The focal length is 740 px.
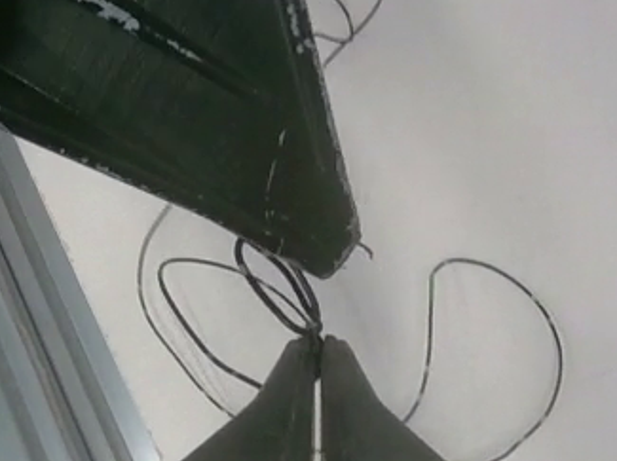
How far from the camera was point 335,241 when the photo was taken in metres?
0.148

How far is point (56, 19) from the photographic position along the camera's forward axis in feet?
0.411

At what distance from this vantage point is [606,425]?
1.067 feet

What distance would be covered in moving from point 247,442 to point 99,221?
31.1cm

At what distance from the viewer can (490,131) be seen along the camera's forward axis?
1.216 feet

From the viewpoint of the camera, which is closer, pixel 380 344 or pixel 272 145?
pixel 272 145

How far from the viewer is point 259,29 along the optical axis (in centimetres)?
13.1

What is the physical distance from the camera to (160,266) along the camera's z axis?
0.374m

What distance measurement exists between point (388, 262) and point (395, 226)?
19mm

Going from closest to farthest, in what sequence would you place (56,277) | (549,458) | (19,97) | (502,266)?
(19,97), (549,458), (502,266), (56,277)

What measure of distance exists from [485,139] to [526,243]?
0.186 ft

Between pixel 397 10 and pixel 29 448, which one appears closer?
pixel 29 448

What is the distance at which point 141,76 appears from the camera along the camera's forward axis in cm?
13.1

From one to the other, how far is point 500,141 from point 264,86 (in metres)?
0.256

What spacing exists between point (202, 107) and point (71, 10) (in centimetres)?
2.6

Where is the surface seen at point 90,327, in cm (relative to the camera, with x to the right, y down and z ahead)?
(-10.9, 4.9, 37.0)

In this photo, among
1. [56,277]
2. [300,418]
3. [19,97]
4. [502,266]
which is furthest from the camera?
[56,277]

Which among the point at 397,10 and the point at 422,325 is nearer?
the point at 422,325

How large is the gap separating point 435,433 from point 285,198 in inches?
8.84

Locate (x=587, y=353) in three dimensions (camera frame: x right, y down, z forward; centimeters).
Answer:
(12.9, 5.7, 33.5)

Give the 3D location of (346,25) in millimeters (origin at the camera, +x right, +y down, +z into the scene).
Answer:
(20, -107, 398)

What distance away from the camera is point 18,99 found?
5.04 inches

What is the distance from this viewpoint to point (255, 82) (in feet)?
0.439
